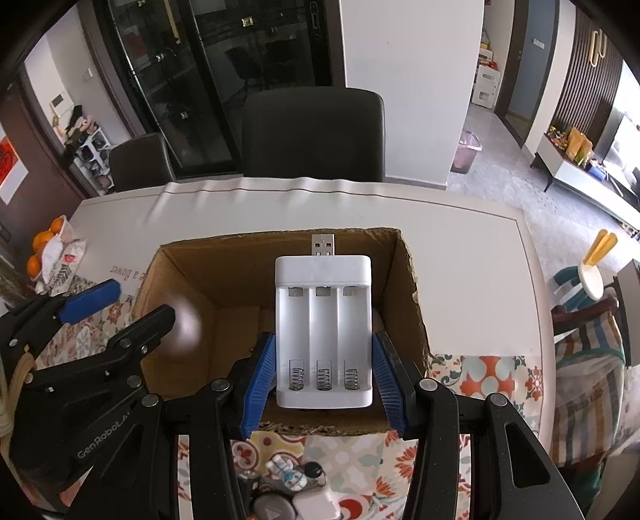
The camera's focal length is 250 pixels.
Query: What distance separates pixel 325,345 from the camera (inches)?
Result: 4.6 inches
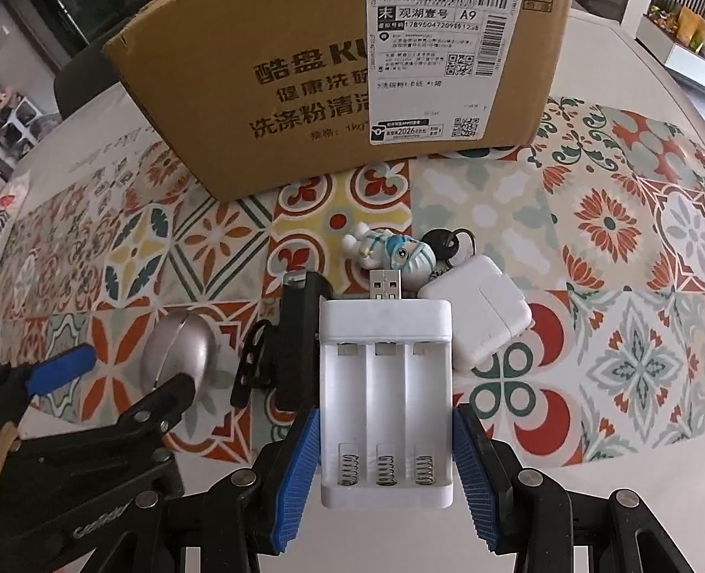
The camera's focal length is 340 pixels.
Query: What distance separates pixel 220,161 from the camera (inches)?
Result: 7.7 inches
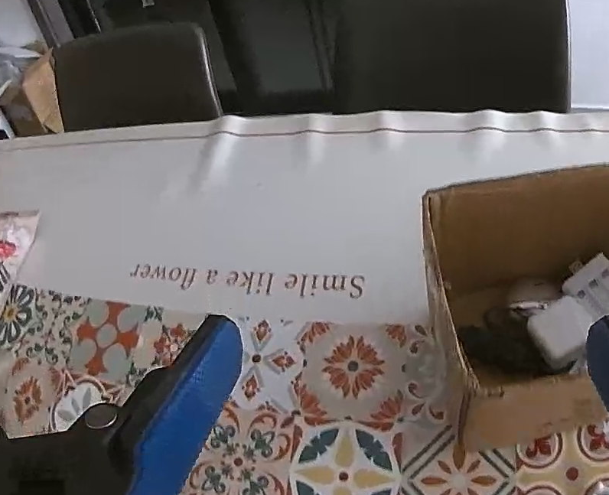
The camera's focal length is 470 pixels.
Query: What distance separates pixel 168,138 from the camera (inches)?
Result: 26.1 inches
